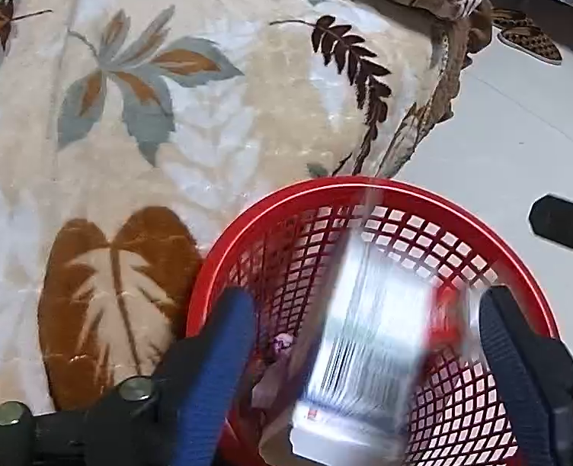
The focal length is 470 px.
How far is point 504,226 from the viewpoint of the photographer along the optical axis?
0.899 meters

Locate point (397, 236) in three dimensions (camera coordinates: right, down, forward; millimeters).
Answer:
(75, 3, 313)

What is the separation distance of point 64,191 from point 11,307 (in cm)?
7.4

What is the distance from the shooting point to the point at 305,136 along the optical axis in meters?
0.327

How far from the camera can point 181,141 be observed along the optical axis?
29.1 cm

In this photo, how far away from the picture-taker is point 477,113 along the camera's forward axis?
1108 millimetres

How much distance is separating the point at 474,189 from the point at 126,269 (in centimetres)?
86.7

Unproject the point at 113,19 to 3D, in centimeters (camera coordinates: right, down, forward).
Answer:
(-15.4, -17.3, 35.0)

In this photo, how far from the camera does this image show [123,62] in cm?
32.0

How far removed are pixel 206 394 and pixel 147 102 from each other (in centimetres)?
25.5

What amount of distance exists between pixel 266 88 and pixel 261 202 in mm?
116

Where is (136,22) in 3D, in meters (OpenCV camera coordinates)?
(-0.133, -0.170, 0.353)

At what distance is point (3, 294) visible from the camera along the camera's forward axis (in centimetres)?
20.8

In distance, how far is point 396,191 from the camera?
0.948ft

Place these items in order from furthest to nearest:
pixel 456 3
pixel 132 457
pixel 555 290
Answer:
pixel 555 290 > pixel 456 3 > pixel 132 457

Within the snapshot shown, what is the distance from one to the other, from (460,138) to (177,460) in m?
1.087

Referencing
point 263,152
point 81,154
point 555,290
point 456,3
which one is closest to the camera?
point 81,154

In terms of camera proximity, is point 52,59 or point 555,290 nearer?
point 52,59

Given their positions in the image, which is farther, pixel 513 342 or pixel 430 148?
pixel 430 148

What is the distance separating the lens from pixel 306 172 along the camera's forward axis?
31.6cm

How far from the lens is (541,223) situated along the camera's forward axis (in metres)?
0.177

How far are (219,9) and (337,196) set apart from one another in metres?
0.220

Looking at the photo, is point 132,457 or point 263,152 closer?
point 132,457
